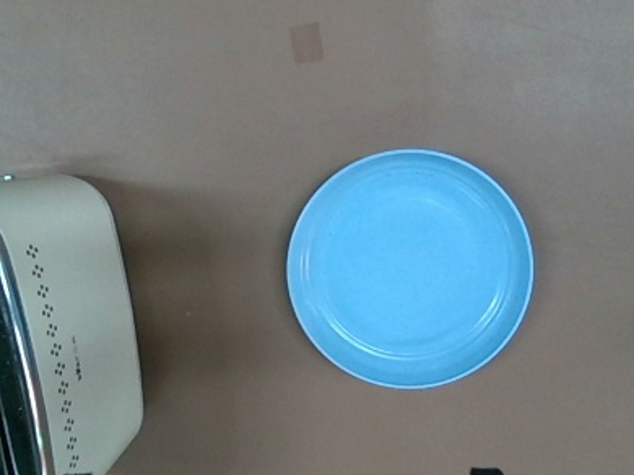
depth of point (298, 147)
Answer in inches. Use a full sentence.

Along the camera's viewing axis, point (298, 147) is 20.6 inches out.

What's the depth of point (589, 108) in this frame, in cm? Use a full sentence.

Point (589, 108) appears at a camera distance of 49.9 centimetres.

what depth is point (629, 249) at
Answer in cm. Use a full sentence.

The depth of point (629, 249) is 51.5 centimetres.

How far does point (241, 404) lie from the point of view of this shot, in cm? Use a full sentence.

The depth of point (241, 404) is 56.5 centimetres.

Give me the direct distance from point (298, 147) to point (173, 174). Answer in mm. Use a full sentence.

A string stretched from point (298, 147) to point (173, 174) would measure 109 millimetres.

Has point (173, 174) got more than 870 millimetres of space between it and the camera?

No

